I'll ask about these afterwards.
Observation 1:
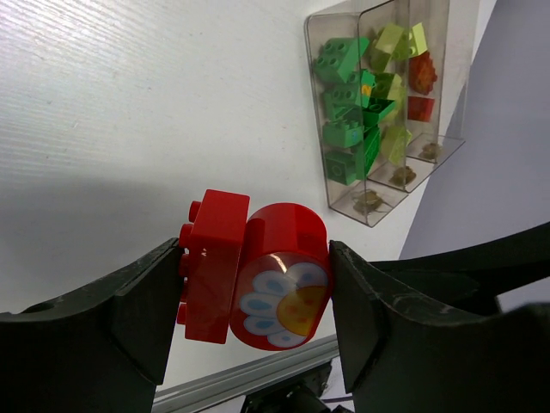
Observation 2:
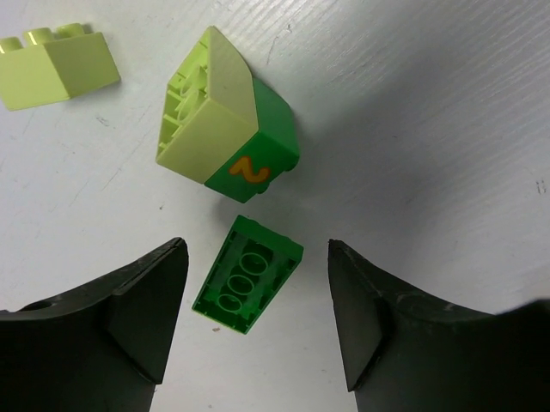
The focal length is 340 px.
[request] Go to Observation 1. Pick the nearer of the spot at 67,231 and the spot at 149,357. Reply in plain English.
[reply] From the camera's viewpoint, the closer of the spot at 67,231 and the spot at 149,357 is the spot at 149,357.
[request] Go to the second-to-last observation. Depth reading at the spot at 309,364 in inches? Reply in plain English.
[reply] The distance from the camera to the spot at 309,364 is 21.4 in.
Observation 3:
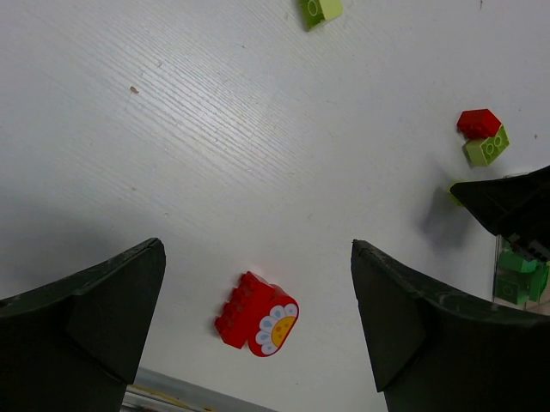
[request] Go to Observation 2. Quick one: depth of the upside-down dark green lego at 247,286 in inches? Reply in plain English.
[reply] The upside-down dark green lego at 247,286 sits 6.3 in from the camera.
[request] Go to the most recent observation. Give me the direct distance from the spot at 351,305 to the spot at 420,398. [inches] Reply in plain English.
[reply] The segment joining the spot at 351,305 and the spot at 420,398 has a length of 12.5 in.
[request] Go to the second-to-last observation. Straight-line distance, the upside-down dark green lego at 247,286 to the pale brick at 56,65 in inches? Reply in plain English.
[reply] The pale brick at 56,65 lies at a distance from the upside-down dark green lego at 247,286 of about 4.6 in.
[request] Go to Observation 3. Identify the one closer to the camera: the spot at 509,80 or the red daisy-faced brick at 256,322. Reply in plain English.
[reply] Between the spot at 509,80 and the red daisy-faced brick at 256,322, the one closer to the camera is the red daisy-faced brick at 256,322.
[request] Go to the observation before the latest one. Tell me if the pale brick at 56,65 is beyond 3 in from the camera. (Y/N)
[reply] Y.
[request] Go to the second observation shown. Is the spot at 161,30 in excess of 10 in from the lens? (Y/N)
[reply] N.
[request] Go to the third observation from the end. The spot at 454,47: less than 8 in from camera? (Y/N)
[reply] N.
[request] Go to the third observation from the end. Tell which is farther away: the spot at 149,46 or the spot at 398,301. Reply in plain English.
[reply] Ranking the spot at 149,46 and the spot at 398,301 by depth, the farther comes out as the spot at 149,46.
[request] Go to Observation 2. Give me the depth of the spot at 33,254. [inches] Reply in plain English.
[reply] From the lens, the spot at 33,254 is about 9.3 in away.
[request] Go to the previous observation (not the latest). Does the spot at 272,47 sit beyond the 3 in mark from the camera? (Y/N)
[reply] Y.
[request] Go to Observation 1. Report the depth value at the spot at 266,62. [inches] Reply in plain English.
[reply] The depth of the spot at 266,62 is 11.9 in.
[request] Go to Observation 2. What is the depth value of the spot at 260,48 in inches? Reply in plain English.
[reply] The camera is separated from the spot at 260,48 by 5.0 in.
